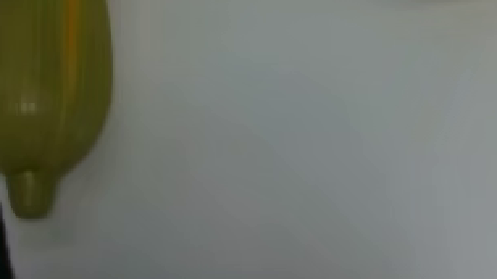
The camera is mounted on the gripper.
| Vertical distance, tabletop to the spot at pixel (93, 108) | 0.02 m. |
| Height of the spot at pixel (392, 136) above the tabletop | 0.00 m. |
